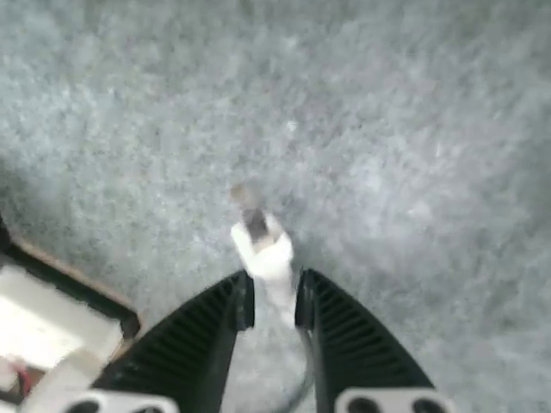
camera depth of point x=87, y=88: 0.115 metres
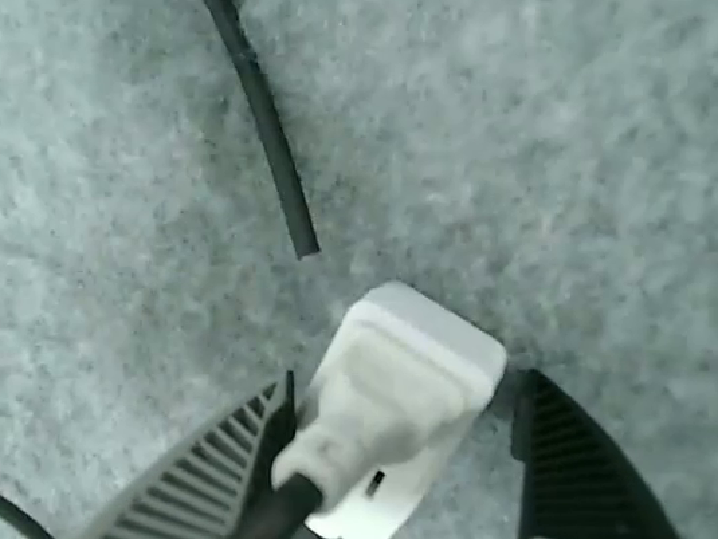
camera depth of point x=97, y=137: 0.139 metres
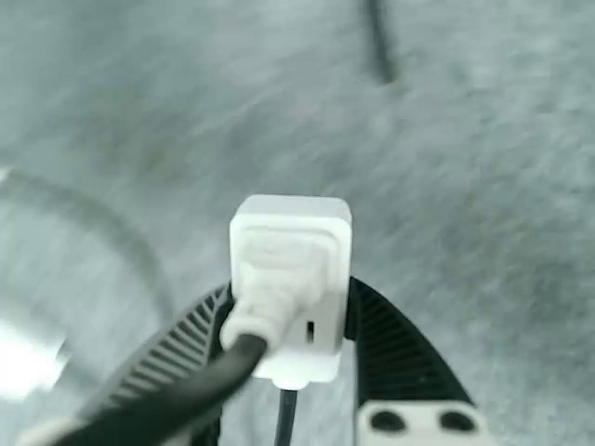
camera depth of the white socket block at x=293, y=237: 0.109 metres
